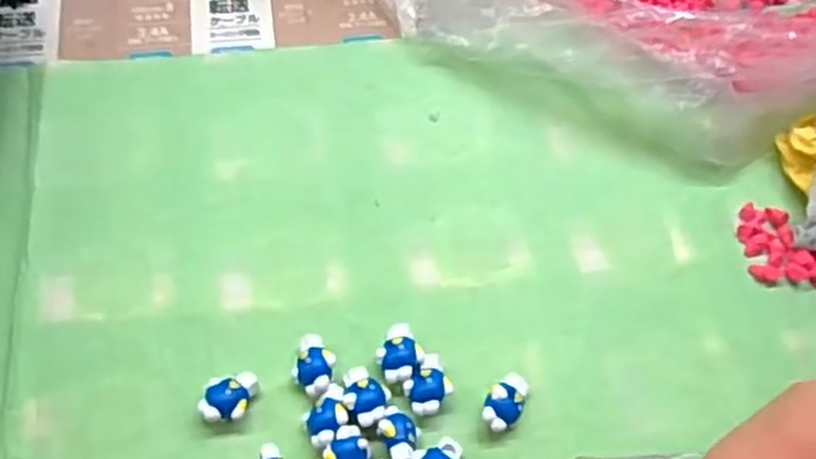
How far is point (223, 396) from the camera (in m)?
0.271
